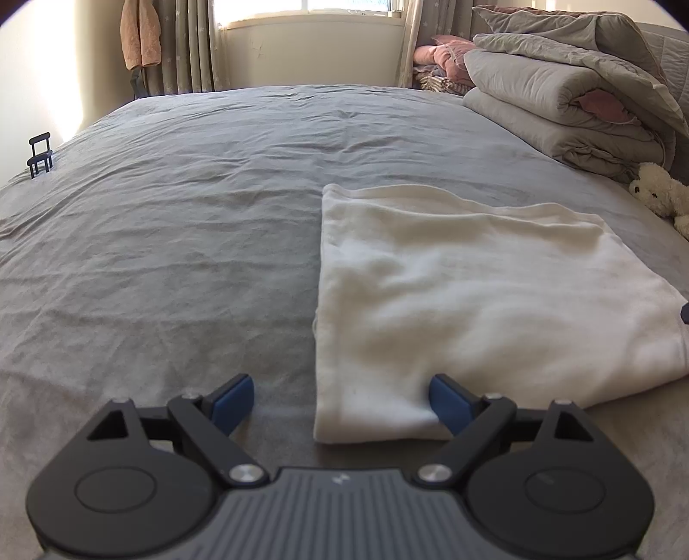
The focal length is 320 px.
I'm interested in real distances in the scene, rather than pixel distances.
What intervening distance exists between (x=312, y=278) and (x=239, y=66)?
2.471 m

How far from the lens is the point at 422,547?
40 mm

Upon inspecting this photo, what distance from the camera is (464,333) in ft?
0.565

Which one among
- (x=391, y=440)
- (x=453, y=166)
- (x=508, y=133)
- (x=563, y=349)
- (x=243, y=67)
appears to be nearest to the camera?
(x=391, y=440)

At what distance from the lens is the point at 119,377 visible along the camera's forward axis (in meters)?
0.152

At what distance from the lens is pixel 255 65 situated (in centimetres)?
183.3

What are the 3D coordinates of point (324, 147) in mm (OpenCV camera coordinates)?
(-23, -233, 444)

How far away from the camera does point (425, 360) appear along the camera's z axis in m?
0.159

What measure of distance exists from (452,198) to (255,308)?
214mm

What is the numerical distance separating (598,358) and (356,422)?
159 millimetres

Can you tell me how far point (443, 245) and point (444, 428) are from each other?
149 mm

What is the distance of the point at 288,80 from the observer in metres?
1.933

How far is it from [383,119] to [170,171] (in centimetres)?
45.5

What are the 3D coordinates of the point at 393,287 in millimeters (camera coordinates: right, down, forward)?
(32, -9, 193)

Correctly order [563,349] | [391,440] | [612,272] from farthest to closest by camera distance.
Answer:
[612,272] > [563,349] > [391,440]

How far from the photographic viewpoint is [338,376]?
0.149 metres

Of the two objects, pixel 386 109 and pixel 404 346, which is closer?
pixel 404 346

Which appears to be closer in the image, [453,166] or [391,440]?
[391,440]

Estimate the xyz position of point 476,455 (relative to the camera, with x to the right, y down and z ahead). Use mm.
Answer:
(32, 36, 65)

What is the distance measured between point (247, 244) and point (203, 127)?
0.522m

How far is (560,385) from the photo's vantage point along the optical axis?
14.3 cm

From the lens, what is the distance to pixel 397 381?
0.484ft

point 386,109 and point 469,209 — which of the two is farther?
point 386,109
